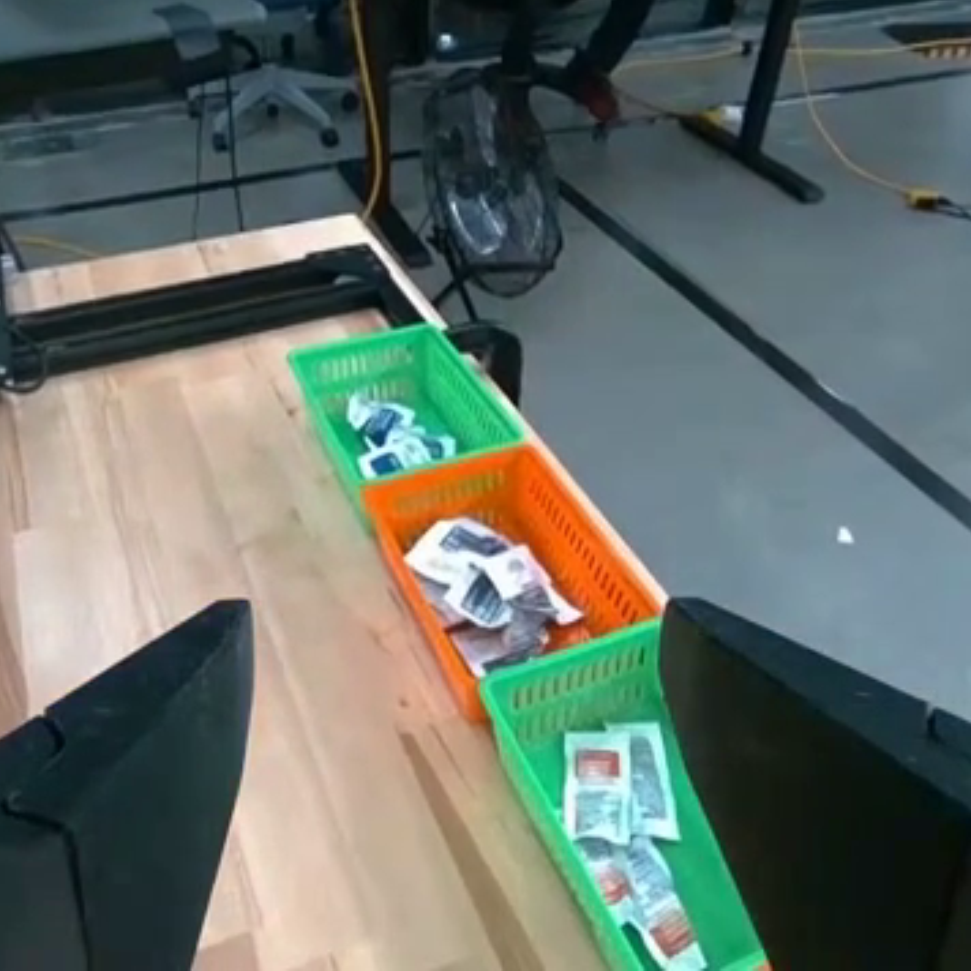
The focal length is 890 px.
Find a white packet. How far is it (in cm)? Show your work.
Pixel: (598, 751)
Endpoints: (597, 735), (597, 835)
Apparent span = 835 - 735 = 100 px
Actual span: about 5.0 cm
Distance = focal length * actual span / apparent span = 890 * 5.0 / 100 = 44.5 cm
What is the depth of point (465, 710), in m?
0.451
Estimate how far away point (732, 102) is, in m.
3.405
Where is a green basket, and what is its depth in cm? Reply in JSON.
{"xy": [579, 688], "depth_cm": 43.6}
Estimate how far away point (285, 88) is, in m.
3.240
